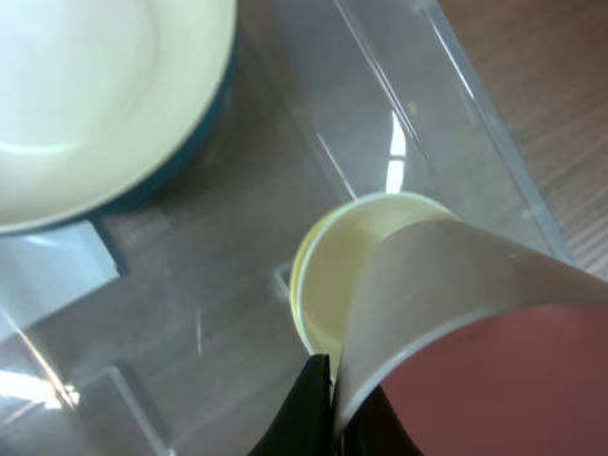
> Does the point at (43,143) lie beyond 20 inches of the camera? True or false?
false
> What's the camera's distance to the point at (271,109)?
roughly 0.261 metres
